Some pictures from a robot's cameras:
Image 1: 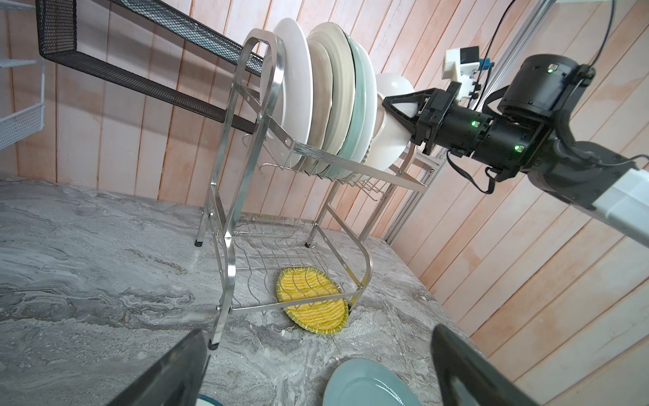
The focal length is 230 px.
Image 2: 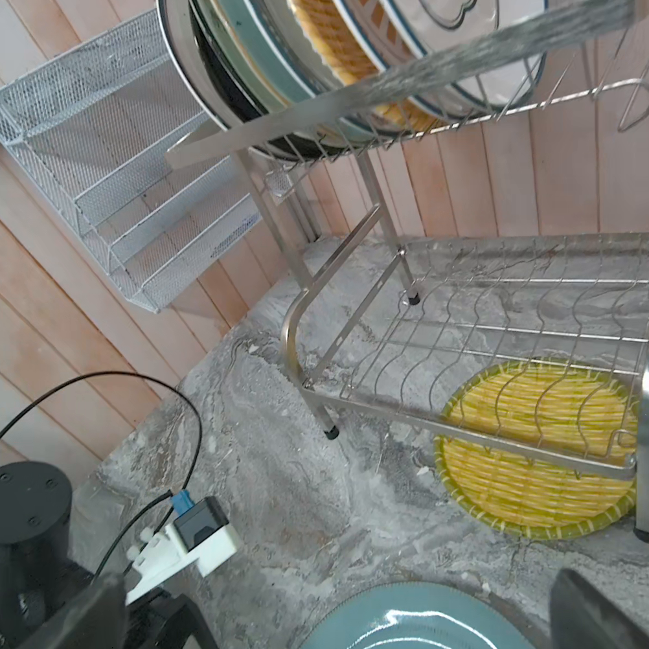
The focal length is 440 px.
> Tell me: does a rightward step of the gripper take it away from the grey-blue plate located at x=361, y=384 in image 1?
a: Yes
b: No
b: No
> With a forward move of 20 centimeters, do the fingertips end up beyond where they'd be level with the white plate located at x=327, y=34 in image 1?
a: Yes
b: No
b: No
